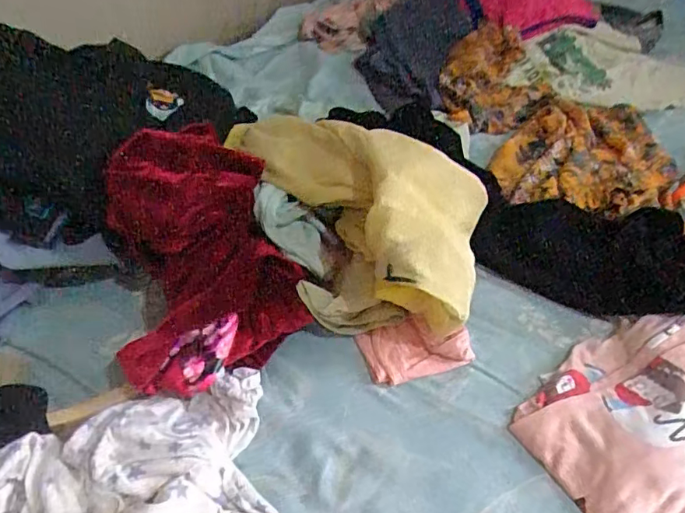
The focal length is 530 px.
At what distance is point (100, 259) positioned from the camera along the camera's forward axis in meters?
0.598

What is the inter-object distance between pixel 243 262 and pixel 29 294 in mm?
254

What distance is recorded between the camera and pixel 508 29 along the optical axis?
0.918 meters

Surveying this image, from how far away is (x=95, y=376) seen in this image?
0.574 meters

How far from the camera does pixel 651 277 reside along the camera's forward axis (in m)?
0.621

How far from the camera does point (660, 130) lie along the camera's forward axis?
33.12 inches

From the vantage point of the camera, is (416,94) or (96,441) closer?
(96,441)

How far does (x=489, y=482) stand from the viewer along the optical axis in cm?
47.7

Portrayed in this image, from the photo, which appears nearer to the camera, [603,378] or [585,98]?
[603,378]

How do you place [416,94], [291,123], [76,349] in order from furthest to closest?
[416,94] → [291,123] → [76,349]

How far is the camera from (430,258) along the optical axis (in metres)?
0.492

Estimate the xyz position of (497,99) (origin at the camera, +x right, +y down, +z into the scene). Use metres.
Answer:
(0.258, -0.261, 0.874)

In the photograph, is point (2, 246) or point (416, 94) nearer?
point (2, 246)

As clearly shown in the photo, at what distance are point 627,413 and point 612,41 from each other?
0.753m

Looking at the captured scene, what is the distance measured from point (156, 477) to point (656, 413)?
0.455m

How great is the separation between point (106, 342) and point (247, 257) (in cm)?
18.8

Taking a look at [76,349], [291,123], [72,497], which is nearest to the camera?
[72,497]

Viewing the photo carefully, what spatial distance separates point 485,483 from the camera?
0.477 metres

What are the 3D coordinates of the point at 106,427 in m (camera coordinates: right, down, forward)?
(-0.215, 0.155, 0.478)

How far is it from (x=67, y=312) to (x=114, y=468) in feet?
0.789

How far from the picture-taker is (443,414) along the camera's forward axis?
526 mm

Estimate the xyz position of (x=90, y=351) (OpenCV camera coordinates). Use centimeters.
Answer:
(-28.3, 10.7, 59.2)

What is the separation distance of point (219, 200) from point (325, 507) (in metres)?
0.339
